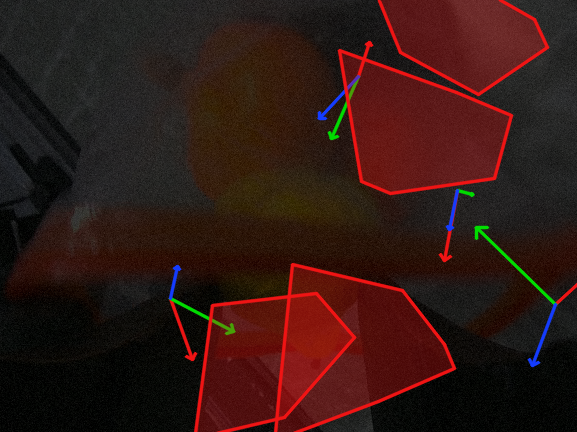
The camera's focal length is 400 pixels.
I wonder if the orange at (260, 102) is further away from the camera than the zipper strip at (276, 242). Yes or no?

Yes

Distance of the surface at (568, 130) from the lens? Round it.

Approximately 20cm

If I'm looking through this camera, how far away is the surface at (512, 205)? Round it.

Approximately 22cm

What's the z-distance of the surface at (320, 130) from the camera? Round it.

Approximately 16cm

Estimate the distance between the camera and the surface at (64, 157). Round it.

Approximately 45cm

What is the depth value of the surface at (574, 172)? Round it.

Approximately 20cm

